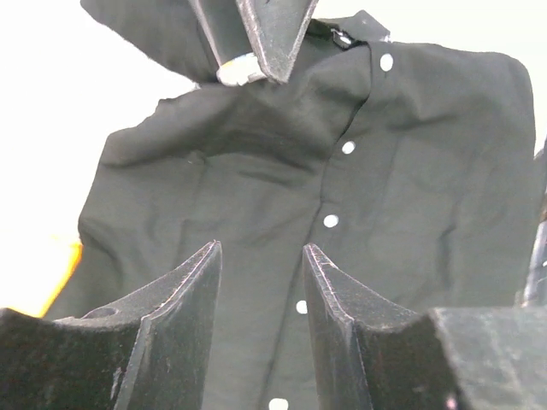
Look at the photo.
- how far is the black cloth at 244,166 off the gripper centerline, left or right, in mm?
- Lining my fingers up with the black cloth at 244,166 takes a sideways move of 26 mm left.
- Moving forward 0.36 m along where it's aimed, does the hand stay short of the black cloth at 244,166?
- Nope.
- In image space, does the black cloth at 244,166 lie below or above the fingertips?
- In the image, the black cloth at 244,166 is above the fingertips.
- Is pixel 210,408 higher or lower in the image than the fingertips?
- Pixel 210,408 is lower in the image.
